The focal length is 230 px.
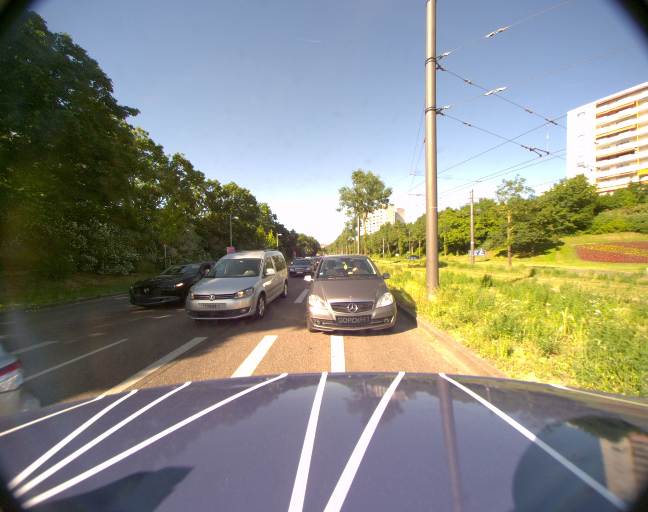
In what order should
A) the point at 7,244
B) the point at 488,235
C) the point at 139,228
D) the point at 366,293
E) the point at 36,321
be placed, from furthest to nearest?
the point at 488,235 → the point at 139,228 → the point at 7,244 → the point at 36,321 → the point at 366,293

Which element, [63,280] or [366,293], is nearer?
[366,293]

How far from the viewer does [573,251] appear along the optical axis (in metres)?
32.1

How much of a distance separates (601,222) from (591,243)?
468 cm

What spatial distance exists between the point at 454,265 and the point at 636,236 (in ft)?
104

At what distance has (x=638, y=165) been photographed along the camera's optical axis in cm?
5370

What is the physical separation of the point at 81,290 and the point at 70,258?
2309mm

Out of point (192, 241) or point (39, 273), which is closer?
point (39, 273)

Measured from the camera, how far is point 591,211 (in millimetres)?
34156

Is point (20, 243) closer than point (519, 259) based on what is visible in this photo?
Yes

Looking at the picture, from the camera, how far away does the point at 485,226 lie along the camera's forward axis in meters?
47.4

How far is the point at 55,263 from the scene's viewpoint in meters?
11.5

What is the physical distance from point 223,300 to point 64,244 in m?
15.1

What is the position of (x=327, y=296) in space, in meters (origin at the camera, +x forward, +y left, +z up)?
(4.50, -0.04, -0.74)

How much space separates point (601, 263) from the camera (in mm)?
26379

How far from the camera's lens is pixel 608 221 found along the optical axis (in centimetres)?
3357

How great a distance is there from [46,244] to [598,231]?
59.9 metres

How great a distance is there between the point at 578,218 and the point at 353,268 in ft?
156

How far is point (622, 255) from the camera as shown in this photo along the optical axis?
27271 mm

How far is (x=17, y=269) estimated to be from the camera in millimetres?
11362

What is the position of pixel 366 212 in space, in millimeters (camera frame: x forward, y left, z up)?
(18171, -3304, 3711)

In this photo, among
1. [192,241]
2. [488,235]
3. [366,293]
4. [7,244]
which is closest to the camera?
[366,293]

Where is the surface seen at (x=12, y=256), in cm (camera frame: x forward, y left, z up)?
(1118, 1537, 9)
